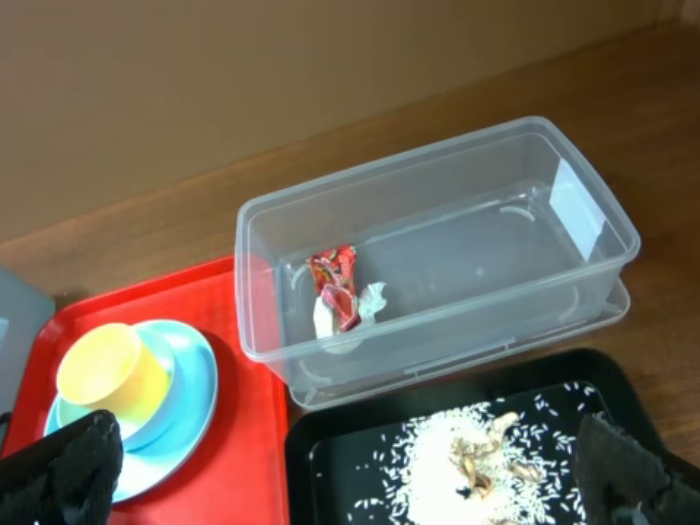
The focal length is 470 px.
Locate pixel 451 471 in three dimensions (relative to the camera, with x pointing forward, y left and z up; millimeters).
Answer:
(371, -79, -164)

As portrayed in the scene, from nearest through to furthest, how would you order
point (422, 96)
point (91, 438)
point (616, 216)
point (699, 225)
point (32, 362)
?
point (91, 438) → point (616, 216) → point (699, 225) → point (32, 362) → point (422, 96)

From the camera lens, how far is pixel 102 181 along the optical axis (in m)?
0.673

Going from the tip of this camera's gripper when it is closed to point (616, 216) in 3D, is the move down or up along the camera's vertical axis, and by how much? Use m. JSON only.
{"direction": "up", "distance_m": 0.070}

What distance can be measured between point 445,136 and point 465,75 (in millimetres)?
114

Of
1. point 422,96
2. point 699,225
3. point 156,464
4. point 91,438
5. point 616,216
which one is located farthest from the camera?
point 422,96

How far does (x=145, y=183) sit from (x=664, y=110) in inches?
27.13

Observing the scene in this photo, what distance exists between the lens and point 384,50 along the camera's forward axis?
0.615 meters

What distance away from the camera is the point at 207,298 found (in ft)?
1.779

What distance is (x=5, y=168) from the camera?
2.064 ft

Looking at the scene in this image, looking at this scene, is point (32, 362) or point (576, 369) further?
point (32, 362)

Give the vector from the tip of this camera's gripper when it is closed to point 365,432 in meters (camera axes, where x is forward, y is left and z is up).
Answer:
(0.312, -0.014, -0.112)

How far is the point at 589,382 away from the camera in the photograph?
38.6cm

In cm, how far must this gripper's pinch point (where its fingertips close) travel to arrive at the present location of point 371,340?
27.9

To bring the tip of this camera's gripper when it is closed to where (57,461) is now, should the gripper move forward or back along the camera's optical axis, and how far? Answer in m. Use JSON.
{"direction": "back", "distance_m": 0.021}

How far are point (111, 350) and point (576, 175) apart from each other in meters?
0.435

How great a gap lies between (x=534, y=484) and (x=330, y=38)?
20.93 inches

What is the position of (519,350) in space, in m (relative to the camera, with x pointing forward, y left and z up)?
(0.419, -0.150, -0.078)

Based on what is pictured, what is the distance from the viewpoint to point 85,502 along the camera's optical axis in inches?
3.24

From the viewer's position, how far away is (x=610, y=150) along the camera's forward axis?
540 millimetres

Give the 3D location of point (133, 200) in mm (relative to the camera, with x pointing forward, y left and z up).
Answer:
(695, 321, 92)

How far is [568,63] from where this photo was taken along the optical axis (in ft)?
2.149

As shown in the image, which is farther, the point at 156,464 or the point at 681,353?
the point at 156,464

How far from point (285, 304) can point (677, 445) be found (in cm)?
36.0

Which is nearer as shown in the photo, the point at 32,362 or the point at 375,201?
the point at 375,201

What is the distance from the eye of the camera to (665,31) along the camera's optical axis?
0.648 m

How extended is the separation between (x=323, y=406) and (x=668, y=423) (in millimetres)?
277
